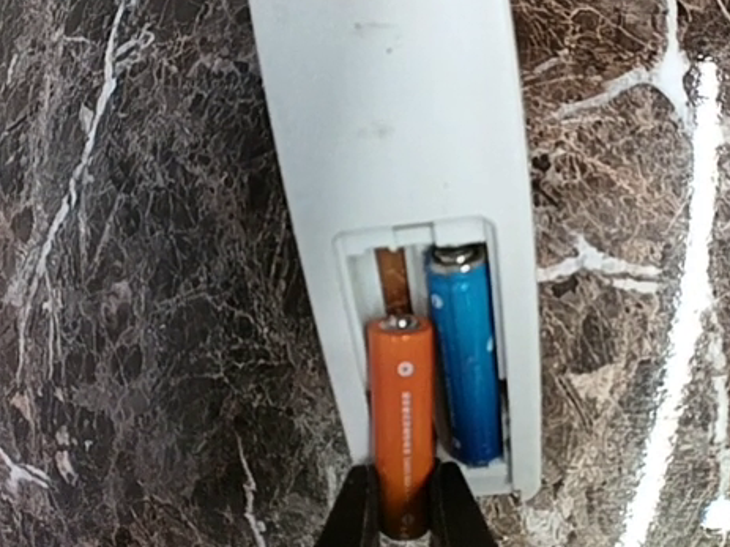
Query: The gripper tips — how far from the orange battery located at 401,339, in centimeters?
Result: 3.4
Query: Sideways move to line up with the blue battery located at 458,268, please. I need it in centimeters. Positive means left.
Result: -0.7
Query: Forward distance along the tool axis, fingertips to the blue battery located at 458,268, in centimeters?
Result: 0.6
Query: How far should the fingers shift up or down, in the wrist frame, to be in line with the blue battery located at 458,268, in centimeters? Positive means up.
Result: 4.5
